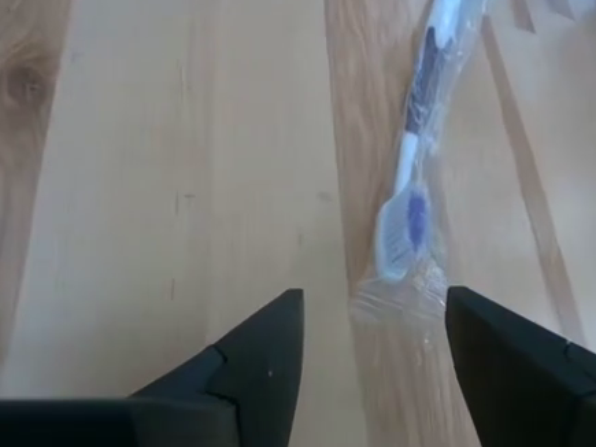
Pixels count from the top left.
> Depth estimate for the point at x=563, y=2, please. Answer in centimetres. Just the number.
26.6
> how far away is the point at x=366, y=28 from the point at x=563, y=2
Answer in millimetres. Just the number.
171
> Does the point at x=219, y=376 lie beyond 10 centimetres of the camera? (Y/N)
N
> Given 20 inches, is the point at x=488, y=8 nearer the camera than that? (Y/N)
Y
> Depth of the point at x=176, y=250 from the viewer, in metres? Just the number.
0.127
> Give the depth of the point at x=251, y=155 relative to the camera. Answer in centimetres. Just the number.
14.6
